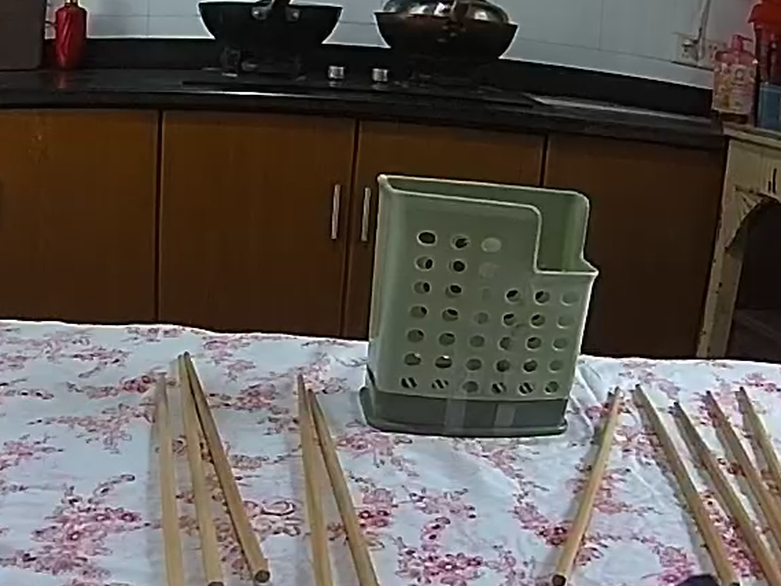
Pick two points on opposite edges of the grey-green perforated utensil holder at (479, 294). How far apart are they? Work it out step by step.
Real size ≈ 12.8 cm
Opposite edges: (372, 302), (585, 317)
Apparent size = sqrt((585 - 372)^2 + (317 - 302)^2) = 214 px
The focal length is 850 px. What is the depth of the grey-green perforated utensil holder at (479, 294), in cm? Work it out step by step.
Distance from the camera = focal length * real size / apparent size = 850 * 12.8 / 214 = 50.8 cm
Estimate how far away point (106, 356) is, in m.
0.577
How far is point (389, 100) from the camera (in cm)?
155.9
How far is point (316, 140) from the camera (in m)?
1.576
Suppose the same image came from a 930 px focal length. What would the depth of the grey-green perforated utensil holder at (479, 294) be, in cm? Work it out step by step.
Distance from the camera = focal length * real size / apparent size = 930 * 12.8 / 214 = 55.6 cm
